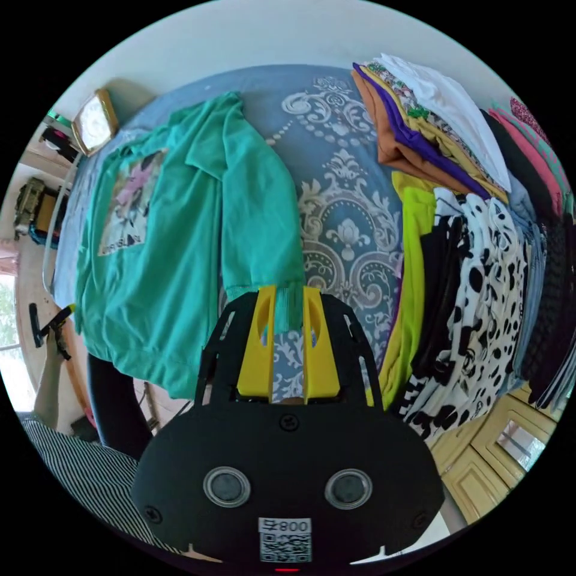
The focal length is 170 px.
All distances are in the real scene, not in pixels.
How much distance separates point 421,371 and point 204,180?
619 mm

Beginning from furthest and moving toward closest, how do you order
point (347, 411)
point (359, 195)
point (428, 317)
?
point (359, 195), point (428, 317), point (347, 411)

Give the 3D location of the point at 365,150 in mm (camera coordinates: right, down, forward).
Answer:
(197, -376, 324)

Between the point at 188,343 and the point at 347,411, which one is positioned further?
the point at 188,343

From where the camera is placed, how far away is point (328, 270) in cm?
33.0

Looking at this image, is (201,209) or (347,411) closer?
(347,411)

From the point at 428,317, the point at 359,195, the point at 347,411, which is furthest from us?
the point at 359,195

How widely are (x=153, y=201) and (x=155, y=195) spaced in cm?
1.8

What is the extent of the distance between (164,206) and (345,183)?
0.467 meters

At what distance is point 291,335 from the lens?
0.332 m

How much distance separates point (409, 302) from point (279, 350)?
0.273 meters

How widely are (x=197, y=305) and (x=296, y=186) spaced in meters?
0.337

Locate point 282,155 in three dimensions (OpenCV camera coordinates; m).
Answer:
(-0.020, -0.346, 0.339)

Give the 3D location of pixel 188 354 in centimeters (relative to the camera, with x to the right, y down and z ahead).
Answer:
(-23.7, 14.2, 33.3)

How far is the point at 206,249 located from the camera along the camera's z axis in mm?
327

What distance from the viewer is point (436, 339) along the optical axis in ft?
0.712

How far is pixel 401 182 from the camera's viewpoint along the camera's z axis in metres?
0.300

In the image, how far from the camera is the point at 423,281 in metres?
0.248

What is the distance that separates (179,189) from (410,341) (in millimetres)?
643

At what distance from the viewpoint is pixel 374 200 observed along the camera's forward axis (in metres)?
0.325

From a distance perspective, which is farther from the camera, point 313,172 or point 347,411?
point 313,172

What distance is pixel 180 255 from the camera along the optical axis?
1.117ft

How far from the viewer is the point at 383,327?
0.322 m
